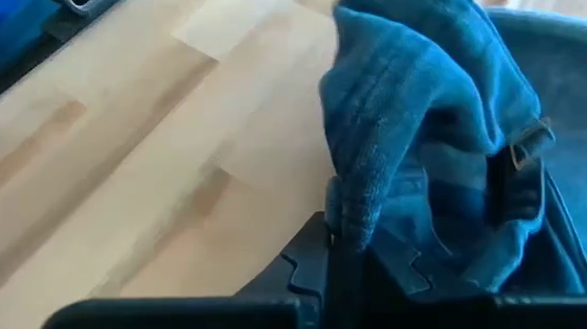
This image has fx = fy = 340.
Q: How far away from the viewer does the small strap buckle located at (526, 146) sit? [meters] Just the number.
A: 0.133
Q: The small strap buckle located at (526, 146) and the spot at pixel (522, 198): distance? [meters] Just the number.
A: 0.023
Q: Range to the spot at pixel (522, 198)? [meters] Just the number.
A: 0.127
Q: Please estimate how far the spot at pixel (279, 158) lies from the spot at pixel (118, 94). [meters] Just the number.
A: 0.106
